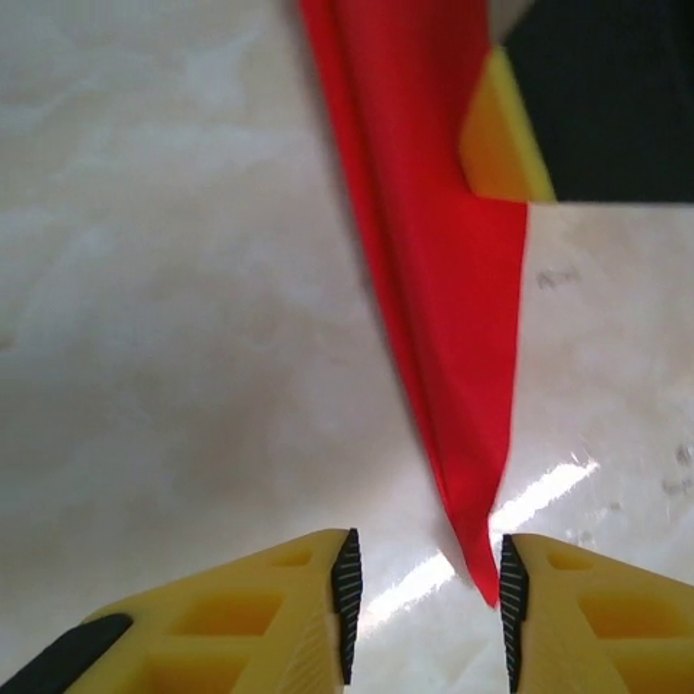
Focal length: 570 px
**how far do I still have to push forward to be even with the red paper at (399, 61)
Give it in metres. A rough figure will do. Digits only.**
0.10

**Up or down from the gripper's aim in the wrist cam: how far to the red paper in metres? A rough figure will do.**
up: 0.08

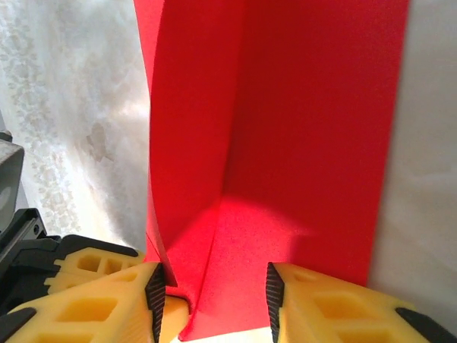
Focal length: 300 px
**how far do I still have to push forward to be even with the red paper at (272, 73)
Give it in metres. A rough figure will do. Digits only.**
0.02

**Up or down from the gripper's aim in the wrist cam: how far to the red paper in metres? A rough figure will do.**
up: 0.06

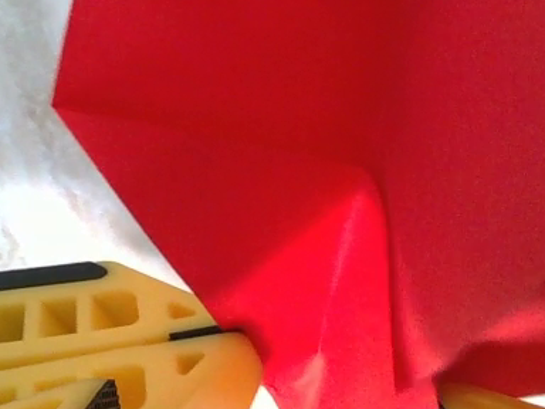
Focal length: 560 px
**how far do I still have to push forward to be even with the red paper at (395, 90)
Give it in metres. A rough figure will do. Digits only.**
0.02

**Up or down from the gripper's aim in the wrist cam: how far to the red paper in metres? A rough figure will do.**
up: 0.05

